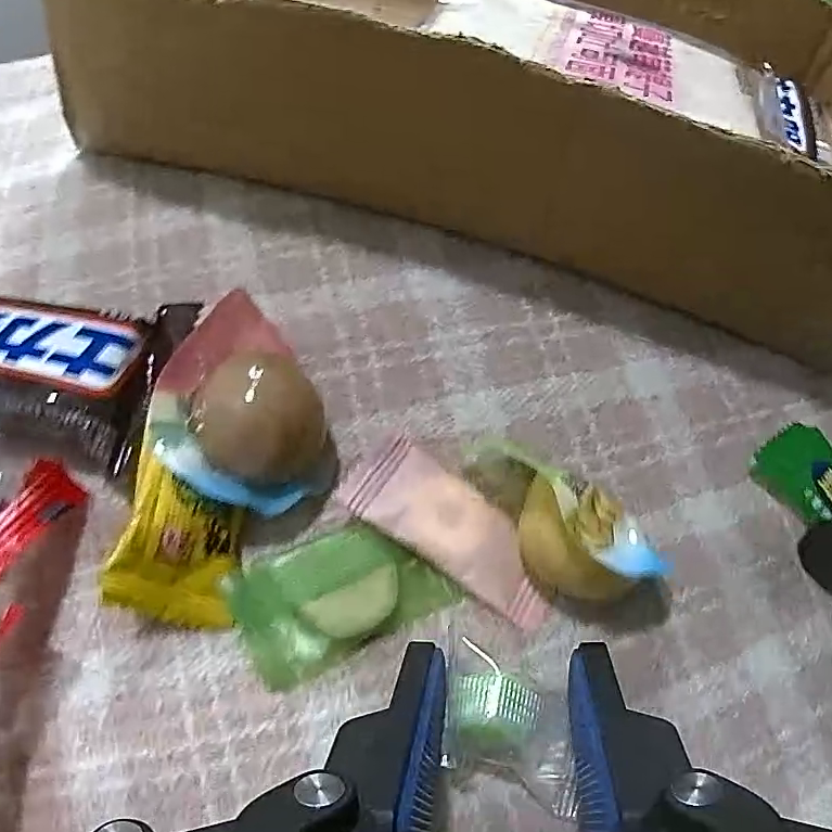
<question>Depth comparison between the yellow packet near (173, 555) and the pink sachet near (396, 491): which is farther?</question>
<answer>the pink sachet</answer>
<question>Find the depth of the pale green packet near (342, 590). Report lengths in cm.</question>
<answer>12.5 cm</answer>
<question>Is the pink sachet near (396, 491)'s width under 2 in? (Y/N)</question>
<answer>Y</answer>
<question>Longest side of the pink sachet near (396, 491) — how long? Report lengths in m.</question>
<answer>0.048 m</answer>
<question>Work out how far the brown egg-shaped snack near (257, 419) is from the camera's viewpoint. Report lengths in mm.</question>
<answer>119 mm</answer>
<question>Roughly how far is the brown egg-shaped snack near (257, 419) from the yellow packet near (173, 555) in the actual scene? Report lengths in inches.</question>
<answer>1.2 in</answer>
